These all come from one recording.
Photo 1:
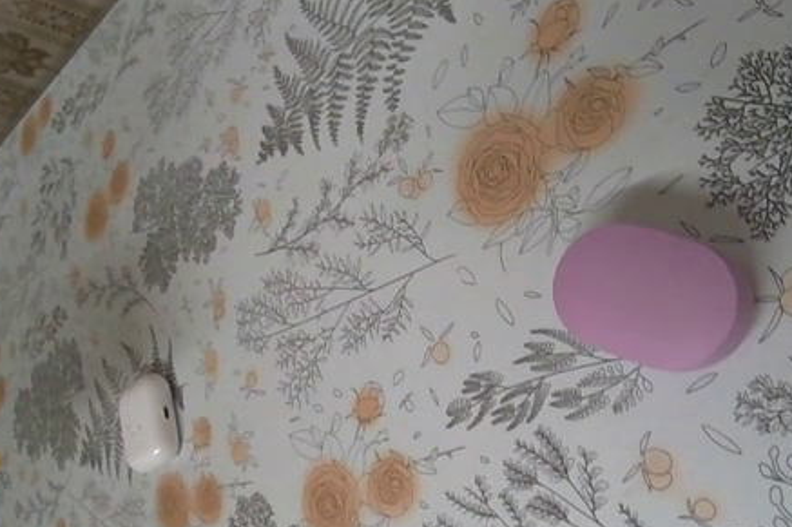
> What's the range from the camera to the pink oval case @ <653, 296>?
21.2 centimetres.
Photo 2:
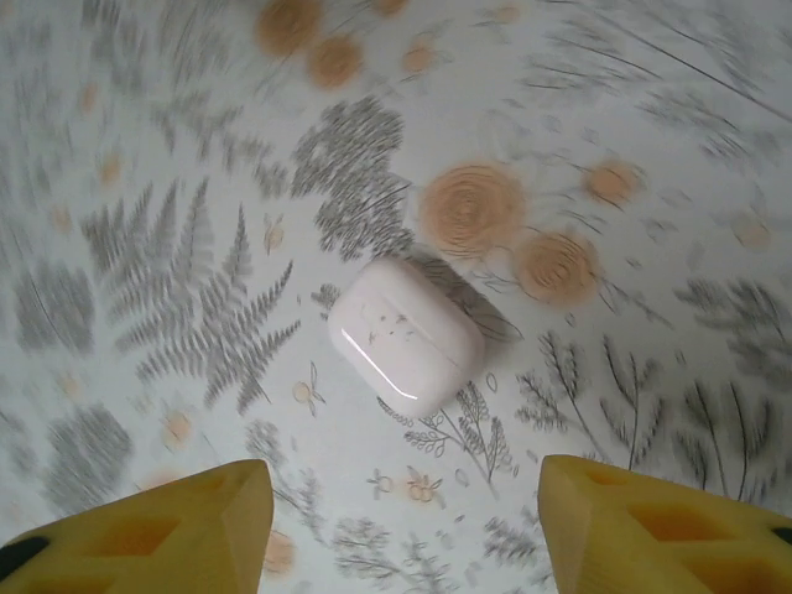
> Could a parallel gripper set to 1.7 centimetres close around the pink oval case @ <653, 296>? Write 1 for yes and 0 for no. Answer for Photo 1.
0
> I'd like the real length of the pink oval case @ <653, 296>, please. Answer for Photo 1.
5.9 centimetres.
